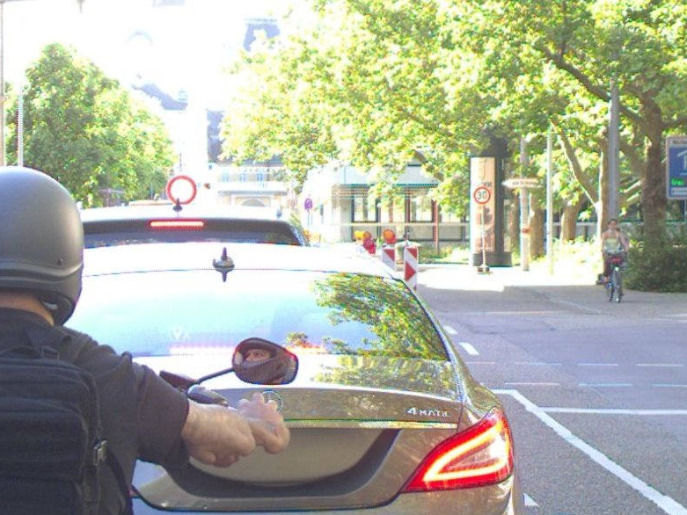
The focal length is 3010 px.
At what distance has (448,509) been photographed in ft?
29.9

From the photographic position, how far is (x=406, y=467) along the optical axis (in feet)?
30.3

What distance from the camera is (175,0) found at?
5185cm

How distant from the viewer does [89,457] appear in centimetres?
485

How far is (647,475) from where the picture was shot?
18.4 meters

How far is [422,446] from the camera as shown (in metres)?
9.08

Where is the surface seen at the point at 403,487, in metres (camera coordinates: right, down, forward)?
(0.18, 0.69, 9.15)

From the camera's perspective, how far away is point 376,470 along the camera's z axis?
30.1ft

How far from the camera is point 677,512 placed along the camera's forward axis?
16.0 meters

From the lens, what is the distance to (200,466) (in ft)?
17.1
